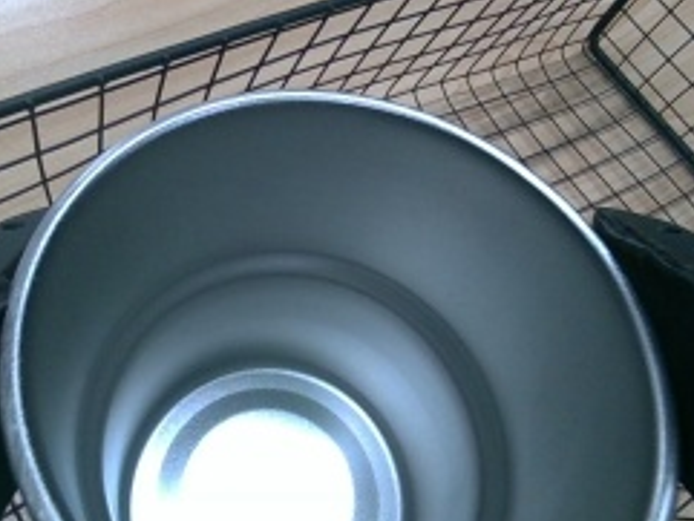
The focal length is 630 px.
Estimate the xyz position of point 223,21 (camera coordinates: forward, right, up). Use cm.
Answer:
(22.5, -4.6, 8.8)

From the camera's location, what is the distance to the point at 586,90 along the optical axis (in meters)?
0.261

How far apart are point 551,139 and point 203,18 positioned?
138mm

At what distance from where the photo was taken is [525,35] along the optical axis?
0.855 feet

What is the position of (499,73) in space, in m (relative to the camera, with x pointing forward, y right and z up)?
(0.251, 0.060, 0.074)

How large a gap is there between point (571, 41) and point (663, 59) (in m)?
0.044

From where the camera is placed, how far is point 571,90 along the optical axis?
0.258 m

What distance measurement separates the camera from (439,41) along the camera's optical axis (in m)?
0.250

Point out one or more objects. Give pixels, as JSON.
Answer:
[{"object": "shiny metal cup", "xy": [332, 367]}]

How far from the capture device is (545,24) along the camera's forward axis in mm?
252

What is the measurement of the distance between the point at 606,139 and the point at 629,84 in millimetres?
32

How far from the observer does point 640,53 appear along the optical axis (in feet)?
0.917

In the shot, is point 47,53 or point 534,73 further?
point 534,73

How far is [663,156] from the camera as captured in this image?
257mm

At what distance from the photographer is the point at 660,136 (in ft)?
0.856

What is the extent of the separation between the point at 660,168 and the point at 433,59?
0.098 meters
